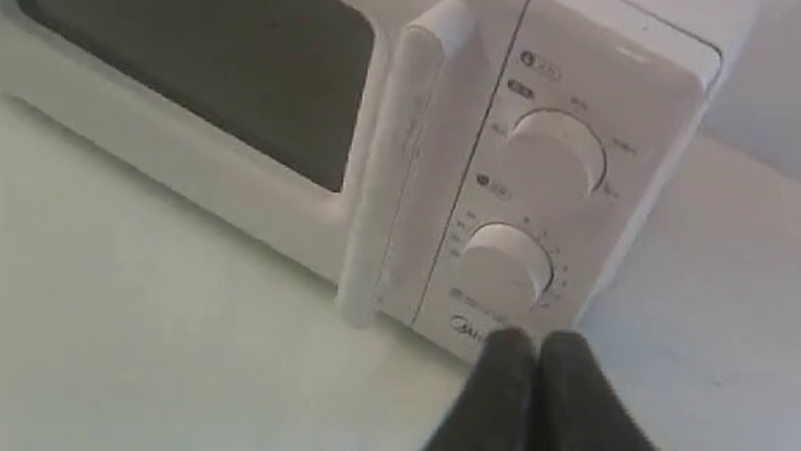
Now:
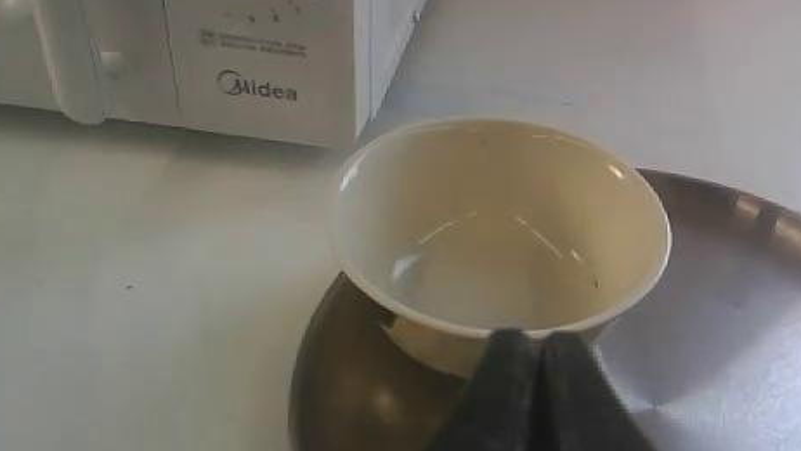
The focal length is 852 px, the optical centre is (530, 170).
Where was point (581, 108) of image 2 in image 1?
[728, 393]
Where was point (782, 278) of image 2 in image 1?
out of view
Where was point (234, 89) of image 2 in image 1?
[460, 328]
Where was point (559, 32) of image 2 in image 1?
[734, 290]
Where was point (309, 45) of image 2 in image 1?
[529, 328]
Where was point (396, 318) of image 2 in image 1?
out of view
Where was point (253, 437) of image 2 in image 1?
out of view
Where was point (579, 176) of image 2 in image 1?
out of view
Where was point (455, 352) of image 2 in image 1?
out of view
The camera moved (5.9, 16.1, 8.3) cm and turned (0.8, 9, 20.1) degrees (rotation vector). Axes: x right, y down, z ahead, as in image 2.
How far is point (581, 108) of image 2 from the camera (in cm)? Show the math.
In image 1: (728, 393)
Lens distortion: small
Without the rotation = (728, 393) rotated by (-0.8, -9, -20.1) degrees = (658, 342)
Disparity in y = 342 - 108 = 234 px
Pixels from centre = 342 - 170 = 172 px
Depth = (focal length * move down - pixels from centre * move ahead) / disparity = (852 * 16.1 - 172 * 8.3) / 234 = (13717.2 - 1427.6) / 234 = 12289.6 / 234 = 52.5 cm
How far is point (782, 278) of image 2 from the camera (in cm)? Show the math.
In image 1: out of view, so can't triangulate
Estimated depth ~ 40.4 cm
